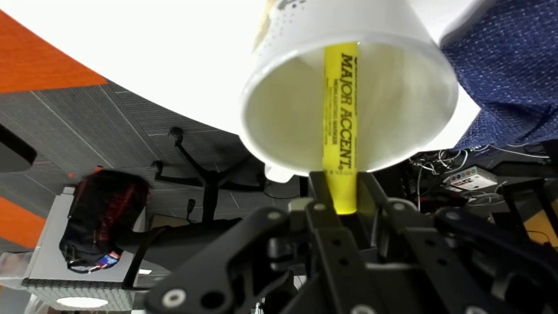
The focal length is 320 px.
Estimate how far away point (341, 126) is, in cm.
15.9
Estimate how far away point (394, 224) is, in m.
0.115
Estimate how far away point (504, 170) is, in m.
1.879
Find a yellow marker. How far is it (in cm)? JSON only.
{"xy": [340, 118], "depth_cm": 16.0}
